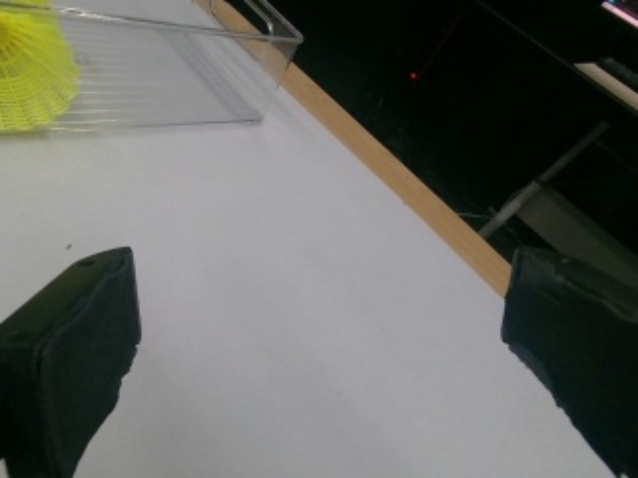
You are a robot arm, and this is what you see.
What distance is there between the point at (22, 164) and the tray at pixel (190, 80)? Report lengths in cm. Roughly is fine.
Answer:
Roughly 11 cm
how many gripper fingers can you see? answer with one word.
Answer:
two
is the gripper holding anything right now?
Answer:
no, there's nothing between its fingers
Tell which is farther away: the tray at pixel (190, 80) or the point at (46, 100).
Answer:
The tray at pixel (190, 80)
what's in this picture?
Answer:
a robot gripper's dark fingers are over a white table with a wooden edge, with a clear plastic container and something bright yellow and mesh-like at the top left.
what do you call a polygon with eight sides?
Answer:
an octagon
